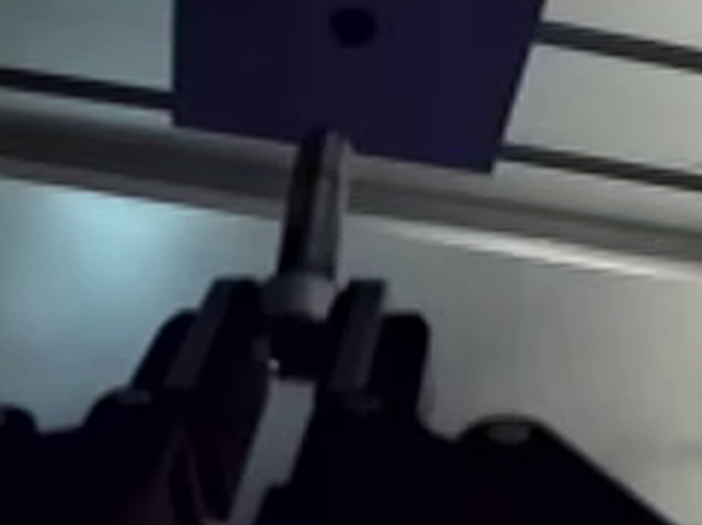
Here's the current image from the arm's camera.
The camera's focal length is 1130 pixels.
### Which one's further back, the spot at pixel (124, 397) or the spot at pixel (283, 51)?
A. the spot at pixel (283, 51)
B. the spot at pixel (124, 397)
A

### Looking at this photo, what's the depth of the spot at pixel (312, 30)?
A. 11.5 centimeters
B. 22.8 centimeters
B

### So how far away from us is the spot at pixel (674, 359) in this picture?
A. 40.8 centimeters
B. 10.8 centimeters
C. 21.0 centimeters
A

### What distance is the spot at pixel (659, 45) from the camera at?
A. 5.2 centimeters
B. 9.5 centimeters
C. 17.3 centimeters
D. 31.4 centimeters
D

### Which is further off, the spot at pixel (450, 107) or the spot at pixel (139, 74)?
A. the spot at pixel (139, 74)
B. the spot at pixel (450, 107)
A

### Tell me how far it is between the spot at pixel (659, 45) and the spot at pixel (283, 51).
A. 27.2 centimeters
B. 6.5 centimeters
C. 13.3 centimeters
C

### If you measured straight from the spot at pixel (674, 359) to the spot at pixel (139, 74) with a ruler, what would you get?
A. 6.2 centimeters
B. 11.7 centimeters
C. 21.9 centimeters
C

